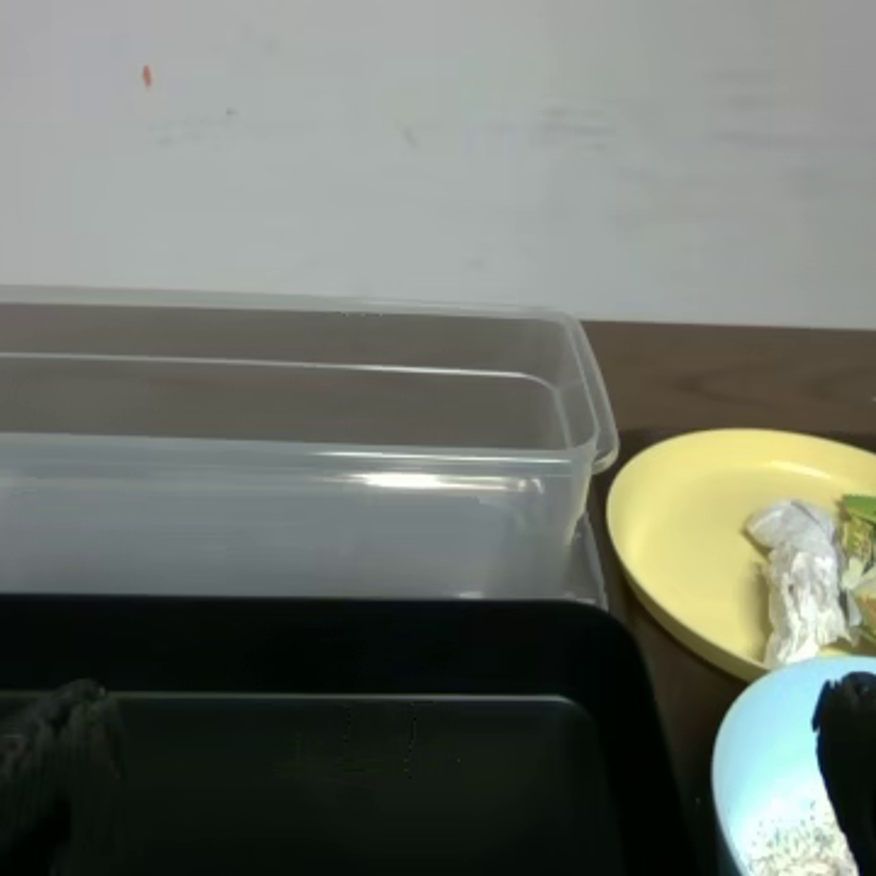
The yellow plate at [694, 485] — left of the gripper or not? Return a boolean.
false
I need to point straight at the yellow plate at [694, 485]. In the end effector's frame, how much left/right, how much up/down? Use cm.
12 to the right, 13 down
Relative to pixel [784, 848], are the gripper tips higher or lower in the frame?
higher
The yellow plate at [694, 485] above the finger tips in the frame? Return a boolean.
true
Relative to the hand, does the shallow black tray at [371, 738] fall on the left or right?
left
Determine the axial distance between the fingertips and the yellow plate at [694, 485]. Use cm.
29
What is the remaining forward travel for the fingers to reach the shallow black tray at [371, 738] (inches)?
5
